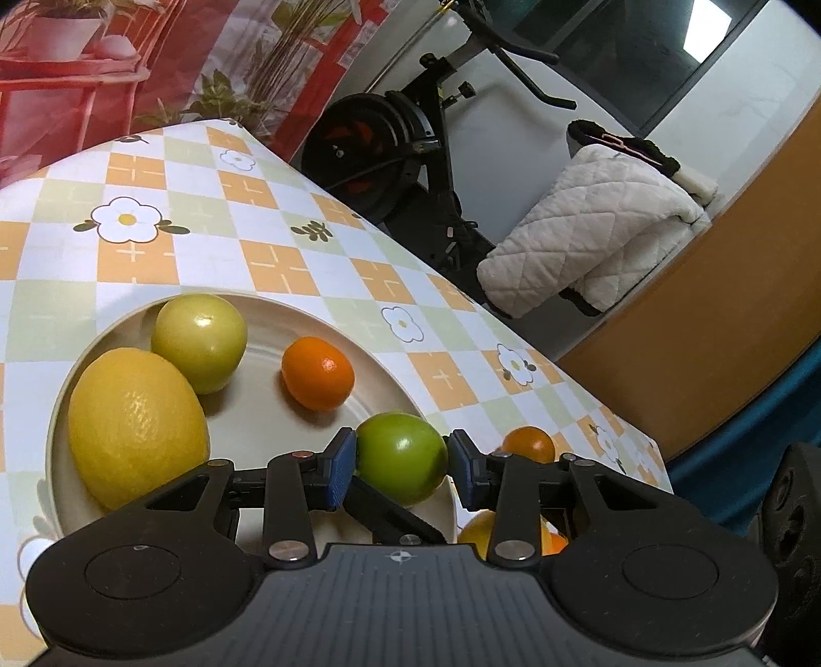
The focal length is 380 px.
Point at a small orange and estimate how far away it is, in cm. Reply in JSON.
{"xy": [318, 373], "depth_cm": 19.2}
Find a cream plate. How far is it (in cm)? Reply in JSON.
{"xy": [257, 426], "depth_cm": 18.0}
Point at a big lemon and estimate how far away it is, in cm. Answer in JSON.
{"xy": [136, 426], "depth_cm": 9.7}
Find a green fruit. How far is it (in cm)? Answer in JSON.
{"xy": [403, 462], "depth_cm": 14.6}
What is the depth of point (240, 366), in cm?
19.4
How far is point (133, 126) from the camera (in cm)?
53.1
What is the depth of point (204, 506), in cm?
7.1
